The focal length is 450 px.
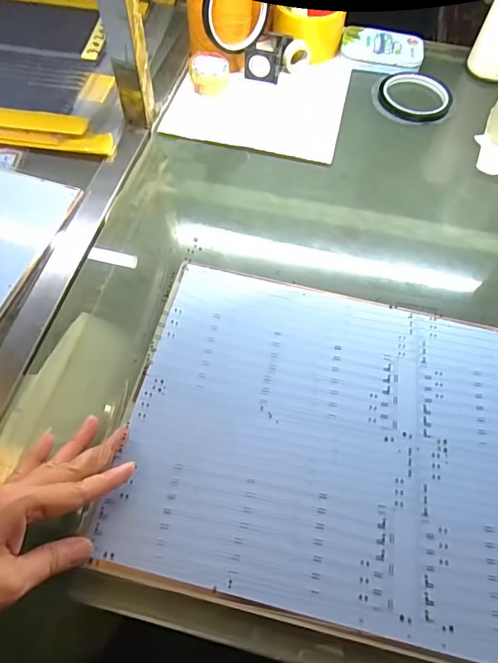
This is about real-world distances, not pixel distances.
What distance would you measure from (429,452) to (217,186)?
34.9cm

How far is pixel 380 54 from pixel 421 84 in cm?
7.3

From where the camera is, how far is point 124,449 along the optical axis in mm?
340

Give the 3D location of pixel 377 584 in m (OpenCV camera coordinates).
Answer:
(0.089, 0.176, 0.309)

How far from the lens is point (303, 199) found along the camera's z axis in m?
0.497

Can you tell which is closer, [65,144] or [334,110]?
[65,144]

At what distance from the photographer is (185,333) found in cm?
37.3

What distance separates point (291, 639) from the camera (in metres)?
0.299

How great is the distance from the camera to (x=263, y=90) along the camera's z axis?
58.1cm

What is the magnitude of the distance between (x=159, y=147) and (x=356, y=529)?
0.452m

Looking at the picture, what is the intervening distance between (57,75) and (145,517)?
1.840ft

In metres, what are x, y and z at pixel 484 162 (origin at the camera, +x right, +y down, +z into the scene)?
(0.277, -0.198, 0.523)

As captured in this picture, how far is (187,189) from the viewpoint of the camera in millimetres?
495

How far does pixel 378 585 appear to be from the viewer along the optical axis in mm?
309

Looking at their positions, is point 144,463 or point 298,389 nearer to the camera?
point 144,463

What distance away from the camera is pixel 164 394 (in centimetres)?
35.9

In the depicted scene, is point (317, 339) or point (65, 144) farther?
point (65, 144)

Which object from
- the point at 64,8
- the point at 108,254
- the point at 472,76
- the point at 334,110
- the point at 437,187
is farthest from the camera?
the point at 64,8

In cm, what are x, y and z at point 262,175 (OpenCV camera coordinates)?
(1.6, -17.9, 51.0)

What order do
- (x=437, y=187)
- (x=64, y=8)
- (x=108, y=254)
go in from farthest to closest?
(x=64, y=8) > (x=437, y=187) > (x=108, y=254)

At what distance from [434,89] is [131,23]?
38.3 centimetres

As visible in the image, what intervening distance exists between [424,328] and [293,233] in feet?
0.534

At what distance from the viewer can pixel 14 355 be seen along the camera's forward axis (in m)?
0.385
